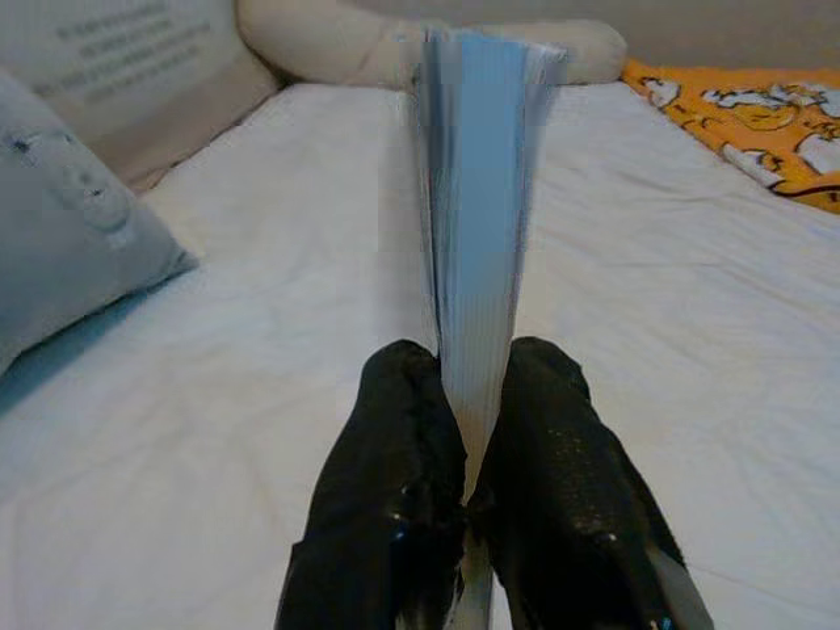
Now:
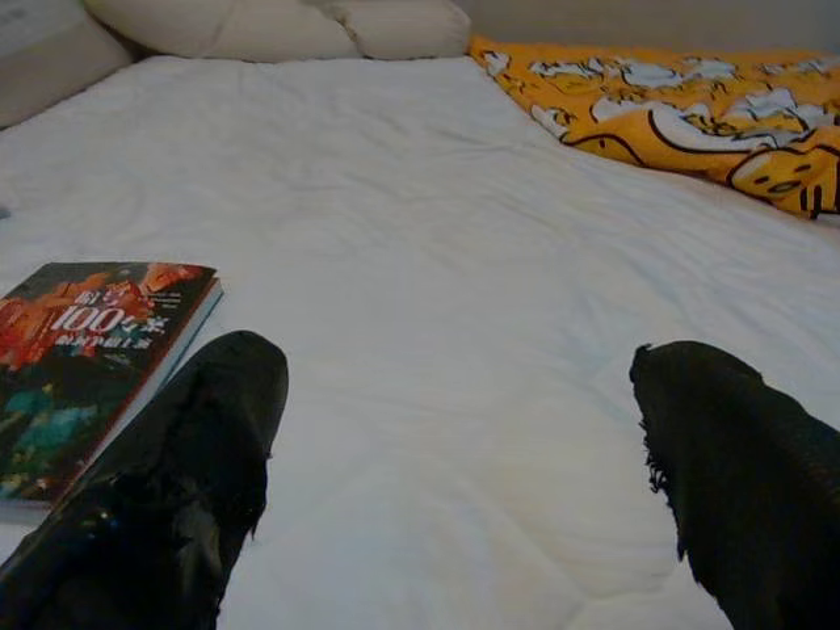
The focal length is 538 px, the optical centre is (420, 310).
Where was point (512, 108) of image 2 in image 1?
[693, 146]
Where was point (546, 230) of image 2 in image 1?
[799, 314]
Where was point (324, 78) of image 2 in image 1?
hidden
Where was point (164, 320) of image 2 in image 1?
hidden
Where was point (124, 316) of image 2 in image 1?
hidden
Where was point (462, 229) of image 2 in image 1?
[692, 307]
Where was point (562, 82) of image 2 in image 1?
[745, 114]
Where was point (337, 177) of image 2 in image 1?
[525, 232]
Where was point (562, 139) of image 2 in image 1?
[773, 189]
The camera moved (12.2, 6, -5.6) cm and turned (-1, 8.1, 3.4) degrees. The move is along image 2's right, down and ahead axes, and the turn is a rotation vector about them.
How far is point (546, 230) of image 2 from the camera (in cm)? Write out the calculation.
Match in image 1: (799, 314)
Lens distortion: small
Without the rotation = (799, 314) rotated by (1, -8.1, -3.4) degrees = (694, 286)
Parallax in x = 694 - 546 = 148 px
Pixels from centre = 694 - 420 = 274 px
Depth = (focal length * move right - pixels from centre * move ahead) / parallax = (538 * 12.2 - 274 * (-5.6)) / 148 = (6563.6 - (-1534.4)) / 148 = 8098 / 148 = 54.7 cm
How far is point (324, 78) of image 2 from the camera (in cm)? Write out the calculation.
Match in image 1: hidden, so can't triangulate
Depth by eye ~ 98.8 cm
